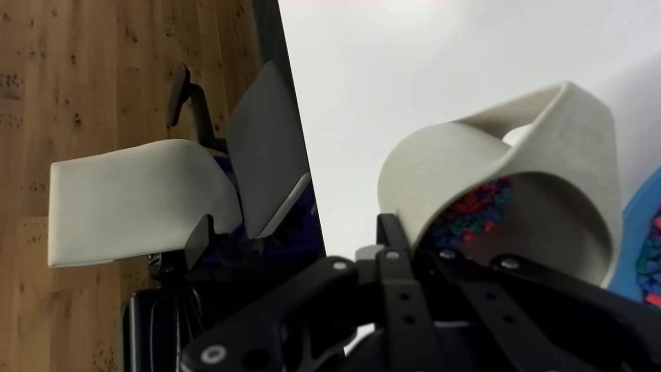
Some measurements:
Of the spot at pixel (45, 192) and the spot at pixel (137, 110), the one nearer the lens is the spot at pixel (45, 192).
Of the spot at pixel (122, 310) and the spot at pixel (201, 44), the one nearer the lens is the spot at pixel (122, 310).
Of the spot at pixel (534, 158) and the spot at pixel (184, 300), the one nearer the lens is the spot at pixel (534, 158).
